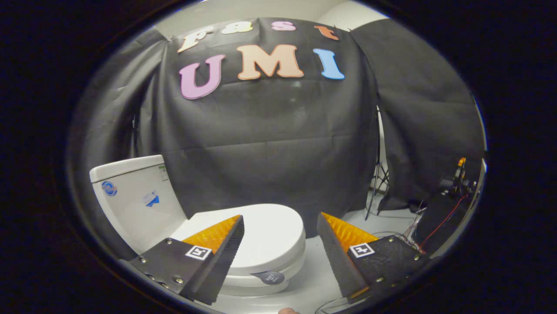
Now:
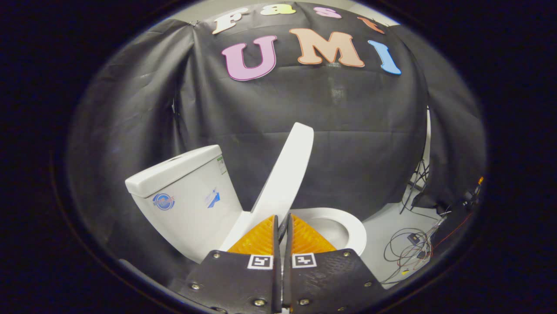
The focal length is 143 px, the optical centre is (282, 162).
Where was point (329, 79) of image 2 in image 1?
[267, 91]
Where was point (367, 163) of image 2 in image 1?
[308, 168]
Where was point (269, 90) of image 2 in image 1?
[212, 106]
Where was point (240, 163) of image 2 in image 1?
[190, 177]
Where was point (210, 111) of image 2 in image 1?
[162, 128]
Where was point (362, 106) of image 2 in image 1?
[299, 116]
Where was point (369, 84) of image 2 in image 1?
[307, 94]
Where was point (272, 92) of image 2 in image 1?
[215, 108]
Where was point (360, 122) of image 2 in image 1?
[297, 131]
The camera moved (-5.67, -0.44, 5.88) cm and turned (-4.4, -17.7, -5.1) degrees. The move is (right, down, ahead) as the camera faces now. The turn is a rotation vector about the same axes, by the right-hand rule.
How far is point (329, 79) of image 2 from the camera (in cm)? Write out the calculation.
Same point in image 1: (267, 91)
Lens distortion: too large to triangulate
Depth by eye ≈ 48.5 cm
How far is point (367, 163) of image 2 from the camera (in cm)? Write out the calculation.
Same point in image 1: (308, 168)
Lens distortion: too large to triangulate
Depth by eye ≈ 57.0 cm
